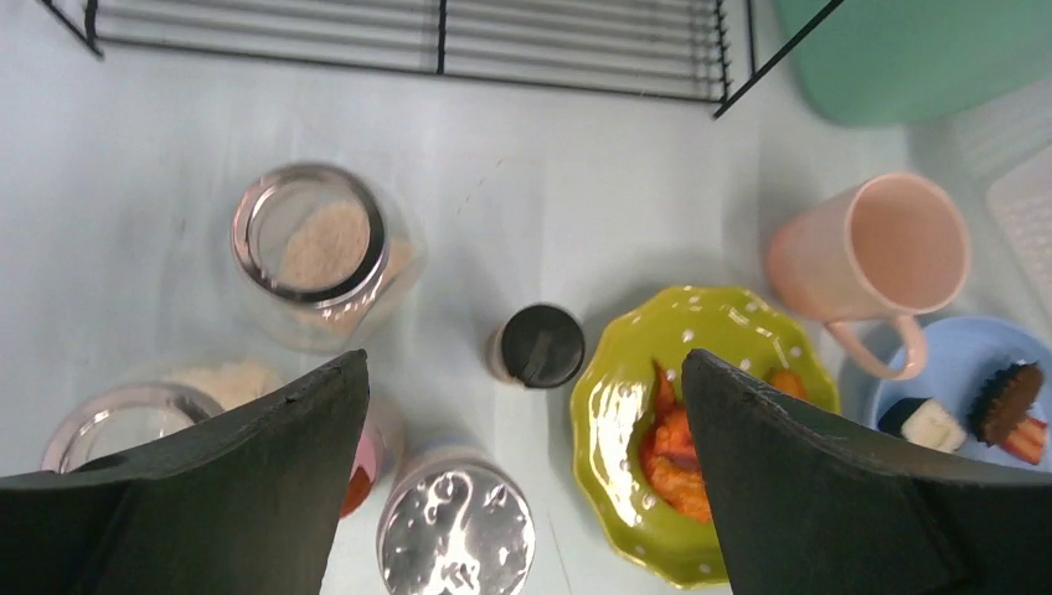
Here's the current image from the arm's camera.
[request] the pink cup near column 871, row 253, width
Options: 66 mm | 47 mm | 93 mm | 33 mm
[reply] 93 mm
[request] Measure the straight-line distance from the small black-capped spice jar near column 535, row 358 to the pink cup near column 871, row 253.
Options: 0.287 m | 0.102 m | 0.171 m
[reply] 0.287 m
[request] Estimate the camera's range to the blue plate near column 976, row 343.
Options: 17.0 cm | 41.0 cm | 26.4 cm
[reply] 41.0 cm
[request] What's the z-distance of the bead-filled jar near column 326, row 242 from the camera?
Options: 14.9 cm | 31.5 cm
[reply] 31.5 cm
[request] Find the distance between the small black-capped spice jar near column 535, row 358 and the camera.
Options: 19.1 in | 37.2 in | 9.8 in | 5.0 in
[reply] 9.8 in
